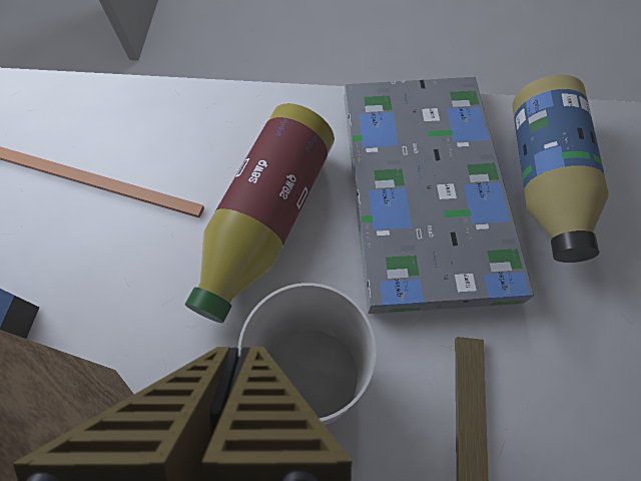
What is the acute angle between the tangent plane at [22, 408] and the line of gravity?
0 degrees
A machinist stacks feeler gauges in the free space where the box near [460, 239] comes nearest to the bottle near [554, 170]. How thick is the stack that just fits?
1.3 centimetres
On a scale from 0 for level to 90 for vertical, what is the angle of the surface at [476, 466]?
0 degrees
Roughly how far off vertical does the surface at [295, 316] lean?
1 degree
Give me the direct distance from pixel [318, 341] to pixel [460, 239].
13.2 centimetres
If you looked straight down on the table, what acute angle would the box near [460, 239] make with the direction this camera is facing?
2 degrees
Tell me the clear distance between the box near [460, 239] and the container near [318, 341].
2.8 centimetres
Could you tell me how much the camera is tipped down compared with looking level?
66 degrees
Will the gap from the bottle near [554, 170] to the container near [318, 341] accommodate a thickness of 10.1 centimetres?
yes
